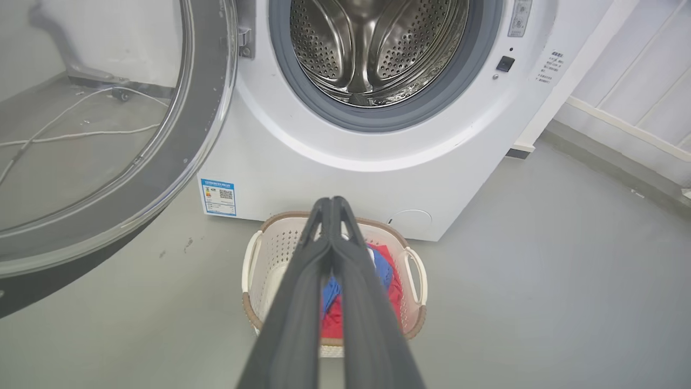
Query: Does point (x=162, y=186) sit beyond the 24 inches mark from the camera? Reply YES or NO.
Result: NO
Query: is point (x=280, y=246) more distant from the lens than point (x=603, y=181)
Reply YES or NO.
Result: NO
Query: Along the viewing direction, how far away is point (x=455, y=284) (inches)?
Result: 26.2
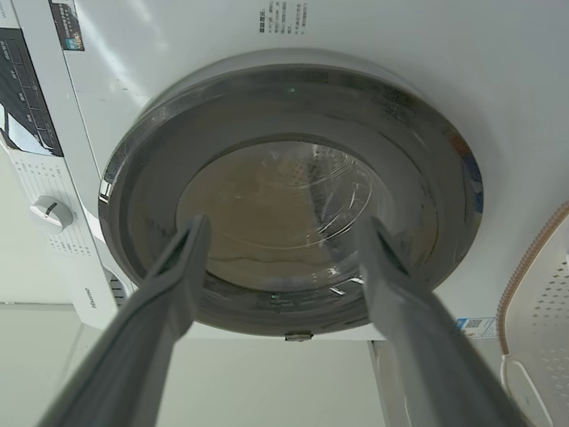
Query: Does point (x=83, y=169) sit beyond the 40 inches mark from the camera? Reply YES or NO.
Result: NO
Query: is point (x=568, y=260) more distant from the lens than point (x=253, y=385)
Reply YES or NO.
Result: NO
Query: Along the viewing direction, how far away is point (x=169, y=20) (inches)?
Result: 14.0
